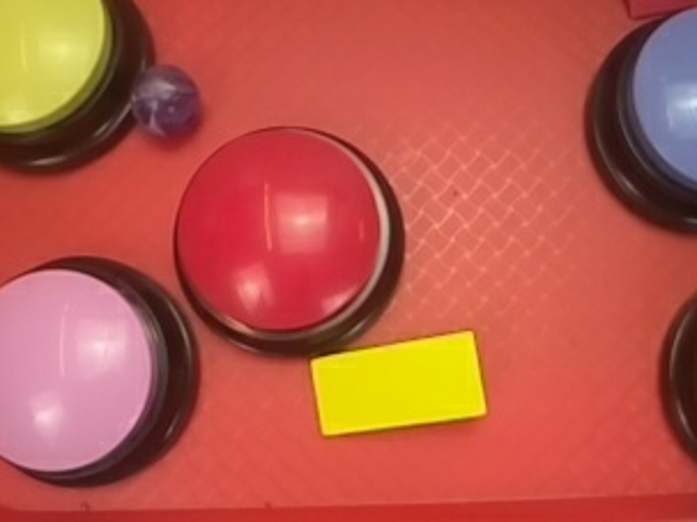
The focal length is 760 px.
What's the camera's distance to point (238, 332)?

Around 28.0 cm.

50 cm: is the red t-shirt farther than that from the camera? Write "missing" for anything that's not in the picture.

missing

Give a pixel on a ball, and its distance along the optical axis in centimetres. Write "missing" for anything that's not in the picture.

(164, 97), 29.0 cm

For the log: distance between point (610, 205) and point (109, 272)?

They're about 19.3 cm apart.

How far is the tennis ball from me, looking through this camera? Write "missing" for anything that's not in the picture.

missing

